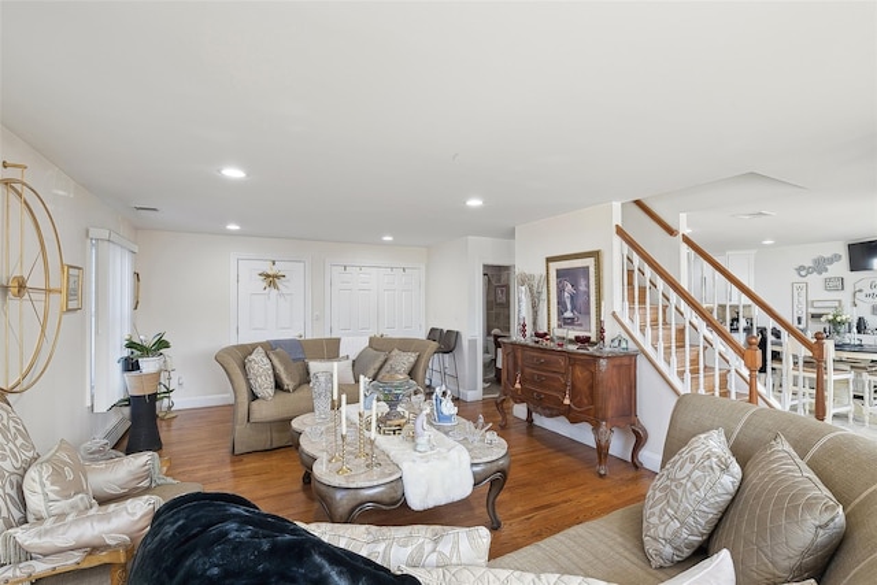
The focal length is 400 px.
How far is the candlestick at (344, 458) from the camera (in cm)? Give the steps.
Edge pixels: (344, 435), (344, 475)
True size ≈ 20.7 cm
Size in pixels = 475 − 435 = 40 px
Depth = focal length × true size ÷ size in pixels = 400 × 20.7 ÷ 40 = 207.0 cm
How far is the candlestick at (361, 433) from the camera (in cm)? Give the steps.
Edge pixels: (362, 410), (361, 458)
True size ≈ 26.5 cm
Size in pixels = √((362 − 361)² + (458 − 410)²) = 48 px
Depth = focal length × true size ÷ size in pixels = 400 × 26.5 ÷ 48 = 220.8 cm
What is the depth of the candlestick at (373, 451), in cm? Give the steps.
Edge pixels: (371, 433), (378, 467)
True size ≈ 18.7 cm
Size in pixels = √((378 − 371)² + (467 − 433)²) = 35 px
Depth = focal length × true size ÷ size in pixels = 400 × 18.7 ÷ 35 = 213.7 cm
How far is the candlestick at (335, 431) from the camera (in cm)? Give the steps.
Edge pixels: (337, 400), (335, 463)
True size ≈ 37.2 cm
Size in pixels = √((337 − 335)² + (463 − 400)²) = 63 px
Depth = focal length × true size ÷ size in pixels = 400 × 37.2 ÷ 63 = 236.2 cm
